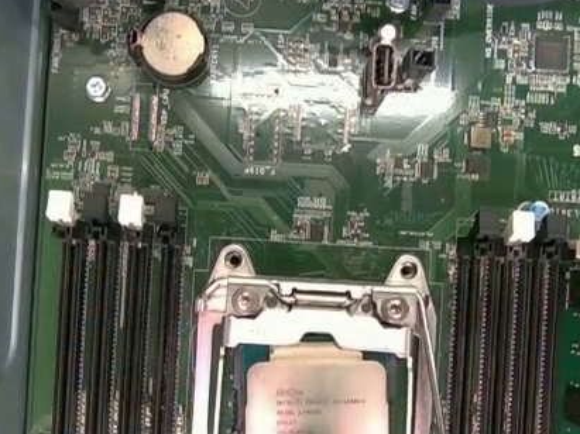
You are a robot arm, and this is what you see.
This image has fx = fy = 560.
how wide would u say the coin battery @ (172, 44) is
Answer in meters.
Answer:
About 0.022 m
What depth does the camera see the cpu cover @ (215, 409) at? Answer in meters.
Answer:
About 0.174 m
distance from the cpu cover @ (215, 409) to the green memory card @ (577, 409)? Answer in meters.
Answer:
About 0.108 m
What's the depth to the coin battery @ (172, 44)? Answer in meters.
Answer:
About 0.173 m
